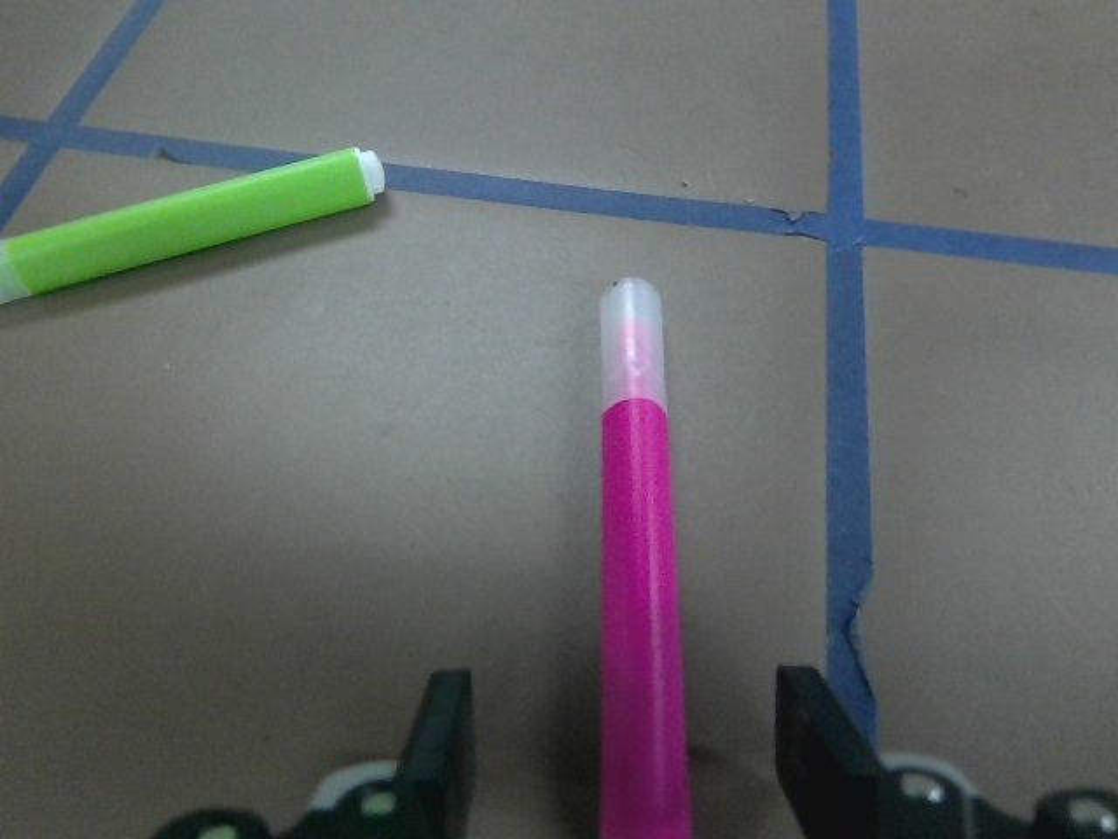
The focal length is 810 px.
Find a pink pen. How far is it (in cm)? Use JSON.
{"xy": [647, 796], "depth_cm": 14.4}
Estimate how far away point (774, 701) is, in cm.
15.7
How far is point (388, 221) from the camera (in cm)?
23.0
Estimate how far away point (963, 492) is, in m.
0.186
